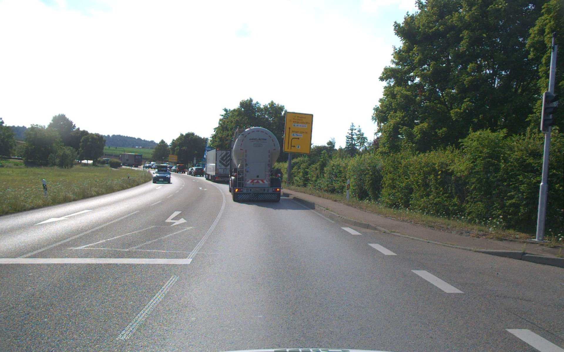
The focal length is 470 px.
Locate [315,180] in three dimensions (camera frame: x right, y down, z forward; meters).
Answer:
(2.20, 0.54, 35.56)

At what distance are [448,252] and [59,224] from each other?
10.6 m

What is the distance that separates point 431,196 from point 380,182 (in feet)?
20.5

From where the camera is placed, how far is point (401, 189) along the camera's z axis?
1787 centimetres

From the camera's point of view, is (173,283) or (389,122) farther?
(389,122)

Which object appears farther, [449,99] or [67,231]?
[449,99]

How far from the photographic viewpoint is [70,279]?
678cm

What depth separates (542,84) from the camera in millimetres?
15600

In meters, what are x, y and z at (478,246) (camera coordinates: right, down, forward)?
(4.23, 1.55, 10.46)

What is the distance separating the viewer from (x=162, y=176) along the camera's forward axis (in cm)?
5158

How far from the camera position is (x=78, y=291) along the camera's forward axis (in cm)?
607

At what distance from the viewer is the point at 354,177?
2470 cm

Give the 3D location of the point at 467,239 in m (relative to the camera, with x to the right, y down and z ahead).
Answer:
(4.34, 1.52, 11.41)

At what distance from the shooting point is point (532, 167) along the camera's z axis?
1245 cm

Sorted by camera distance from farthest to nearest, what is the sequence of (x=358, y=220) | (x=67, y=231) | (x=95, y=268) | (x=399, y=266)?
(x=358, y=220)
(x=67, y=231)
(x=399, y=266)
(x=95, y=268)

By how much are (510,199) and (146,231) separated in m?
9.59

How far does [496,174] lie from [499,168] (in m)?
0.39

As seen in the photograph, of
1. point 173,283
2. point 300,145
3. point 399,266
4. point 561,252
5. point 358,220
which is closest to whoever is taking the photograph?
point 173,283

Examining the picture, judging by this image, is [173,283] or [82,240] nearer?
[173,283]

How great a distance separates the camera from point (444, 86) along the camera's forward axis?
2074cm

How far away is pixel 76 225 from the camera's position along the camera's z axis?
13.4m

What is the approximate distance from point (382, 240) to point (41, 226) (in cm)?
924

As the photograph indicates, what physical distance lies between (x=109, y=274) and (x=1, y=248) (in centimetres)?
386
